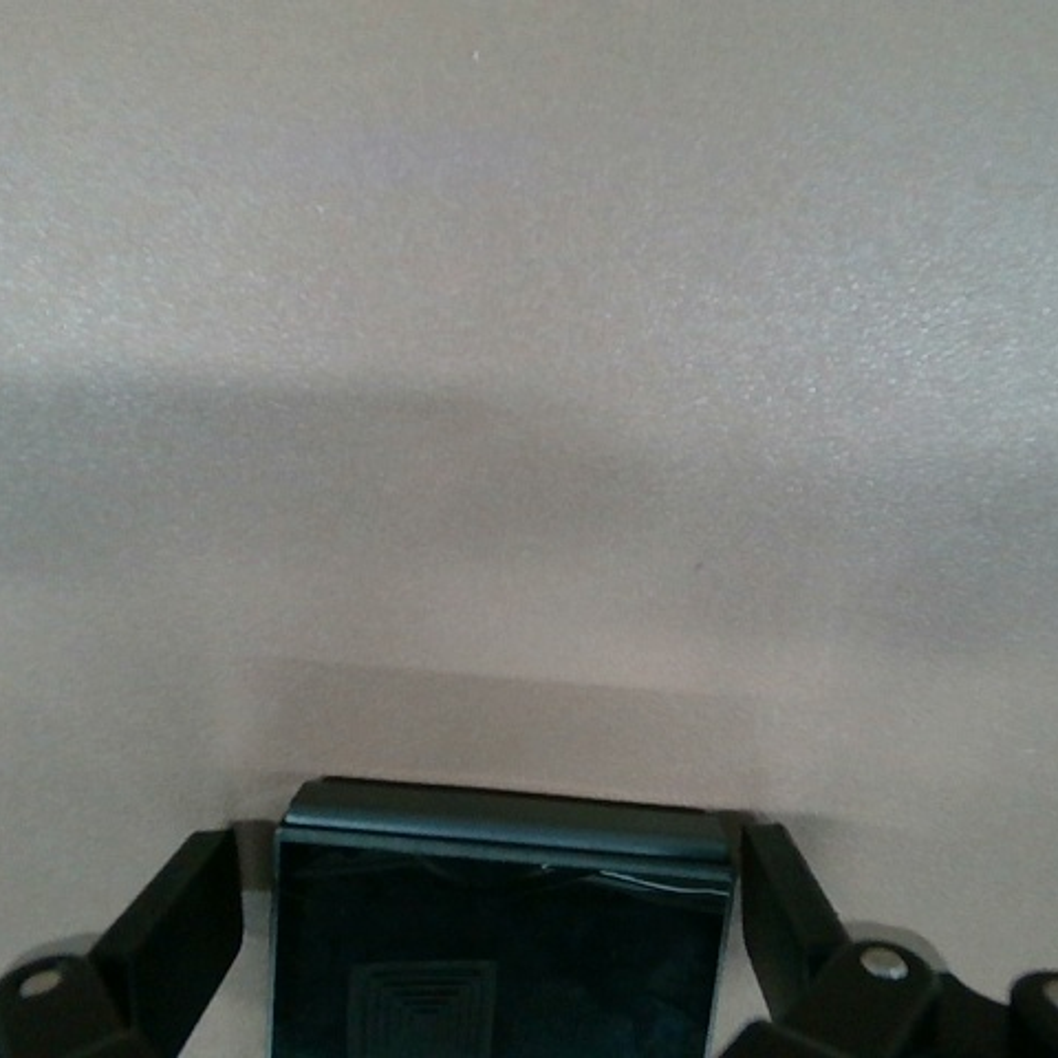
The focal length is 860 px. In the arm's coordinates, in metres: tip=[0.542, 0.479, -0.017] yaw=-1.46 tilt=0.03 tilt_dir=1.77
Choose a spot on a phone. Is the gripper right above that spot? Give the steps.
Phone: pixel (499, 937)
Spot straight below the gripper: (491, 842)
Offset right in the image: about 0.004 m
Offset up in the image: about 0.001 m
Image right, in the arm's axes = (cos(yaw), sin(yaw)) = (cos(-1.46), sin(-1.46)) = (0.111, -0.994)
Image up, in the arm's axes = (-sin(yaw), cos(yaw)) = (0.994, 0.111)
Move = offset right * image right + offset up * image up = 0.004 * (0.111, -0.994) + 0.001 * (0.994, 0.111) = (0.001, -0.004) m
Goal = tip + move = (0.542, 0.479) + (0.001, -0.004) = (0.543, 0.475) m
Length of the move = sqrt(0.001^2 + (-0.004)^2) = 0.004 m
Lined up (within 0.02 m)? 0.004 < 0.02, so yes
